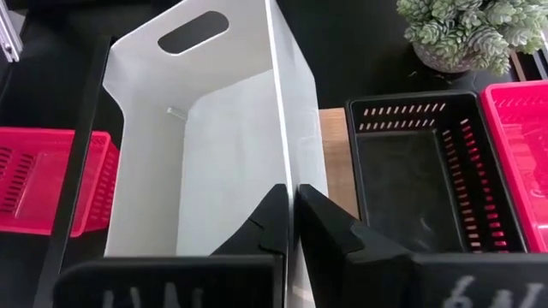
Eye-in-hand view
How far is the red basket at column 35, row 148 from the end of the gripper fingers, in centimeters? 40.4 centimeters
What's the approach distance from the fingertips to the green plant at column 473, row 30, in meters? 0.201 meters
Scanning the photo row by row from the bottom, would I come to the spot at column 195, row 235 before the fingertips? yes
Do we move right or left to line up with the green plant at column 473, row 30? right
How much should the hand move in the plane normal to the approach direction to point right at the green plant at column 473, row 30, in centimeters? right 18.2 centimeters and up 7.4 centimeters
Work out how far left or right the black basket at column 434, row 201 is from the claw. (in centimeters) right 14.6 centimeters
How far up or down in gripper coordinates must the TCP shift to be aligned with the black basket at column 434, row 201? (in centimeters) down 8.3 centimeters
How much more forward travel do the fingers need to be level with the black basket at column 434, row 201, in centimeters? 14.5 centimeters
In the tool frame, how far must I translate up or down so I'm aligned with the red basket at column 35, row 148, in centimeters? down 6.2 centimeters
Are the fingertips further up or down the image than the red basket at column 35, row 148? down
